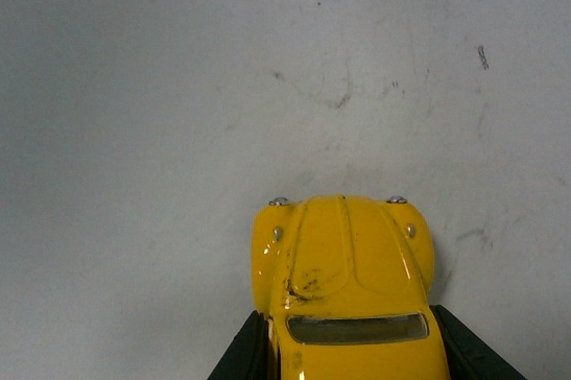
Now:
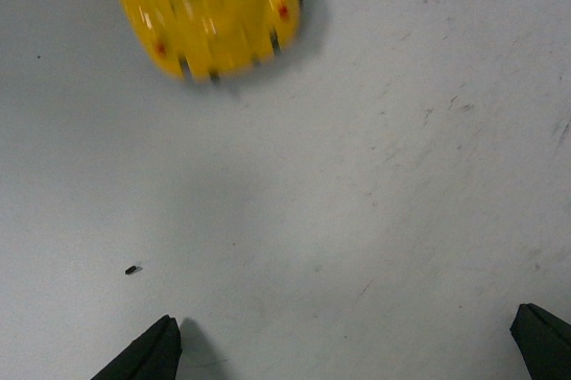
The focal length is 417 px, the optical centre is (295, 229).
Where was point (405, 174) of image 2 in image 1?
hidden
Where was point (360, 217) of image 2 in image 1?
hidden
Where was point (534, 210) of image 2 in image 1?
hidden
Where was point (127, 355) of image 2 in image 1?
on the gripper
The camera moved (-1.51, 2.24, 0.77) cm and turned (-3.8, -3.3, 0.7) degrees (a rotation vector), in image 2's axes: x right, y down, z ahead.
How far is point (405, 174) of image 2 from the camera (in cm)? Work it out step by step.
In image 1: hidden, so can't triangulate
Depth by eye: about 10.8 cm
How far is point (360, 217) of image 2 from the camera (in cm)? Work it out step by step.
In image 1: hidden, so can't triangulate
Depth by eye: about 10.7 cm
